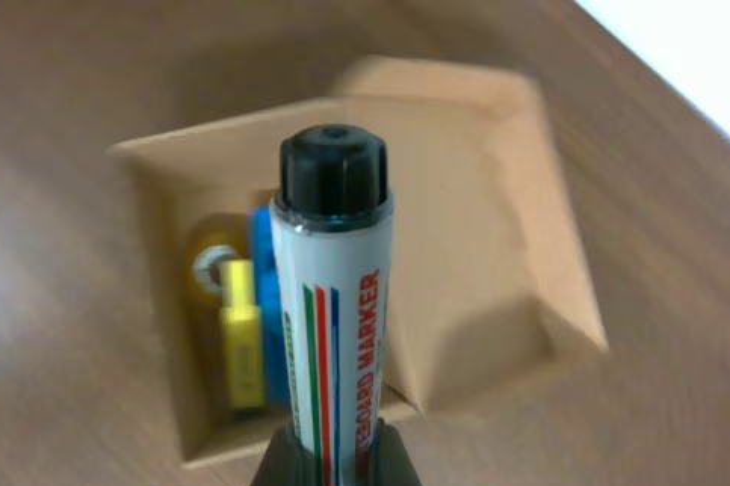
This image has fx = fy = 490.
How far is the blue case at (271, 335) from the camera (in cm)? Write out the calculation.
Physical size ~ 14.6 cm
Opposite edges: (257, 209), (279, 404)
Size in pixels = sqrt((279 - 257)**2 + (404 - 209)**2) = 196 px
Distance from the camera = focal length * physical size / size in pixels = 490 * 14.6 / 196 = 36.5 cm
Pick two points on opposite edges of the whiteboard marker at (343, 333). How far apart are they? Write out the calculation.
Physical size ~ 1.5 cm
Opposite edges: (283, 333), (384, 333)
Size in pixels = 384 - 283 = 101 px
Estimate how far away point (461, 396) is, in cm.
30.1
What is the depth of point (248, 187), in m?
0.391
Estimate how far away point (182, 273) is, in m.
0.368
